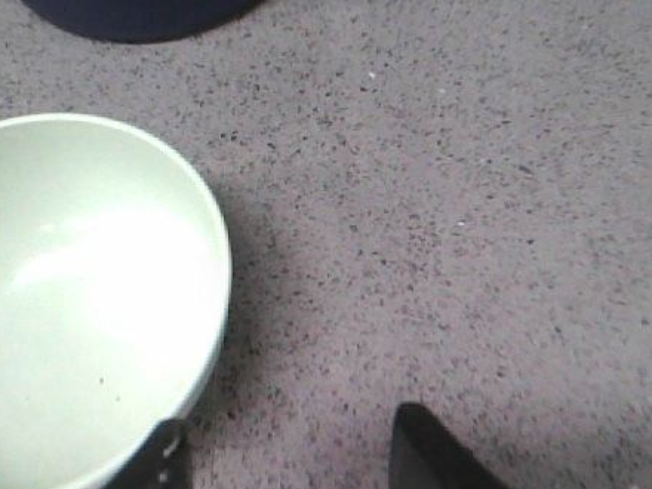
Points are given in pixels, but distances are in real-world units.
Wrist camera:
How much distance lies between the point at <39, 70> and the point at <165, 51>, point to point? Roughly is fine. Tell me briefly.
Around 60 millimetres, point to point.
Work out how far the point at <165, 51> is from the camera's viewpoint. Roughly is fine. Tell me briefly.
The point at <165, 51> sits about 345 millimetres away.
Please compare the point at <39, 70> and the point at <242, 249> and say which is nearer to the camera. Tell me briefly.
The point at <242, 249> is closer to the camera.
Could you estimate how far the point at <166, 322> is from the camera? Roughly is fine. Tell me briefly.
I'd estimate 276 millimetres.
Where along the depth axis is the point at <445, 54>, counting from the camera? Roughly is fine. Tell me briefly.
It's roughly 336 millimetres from the lens.
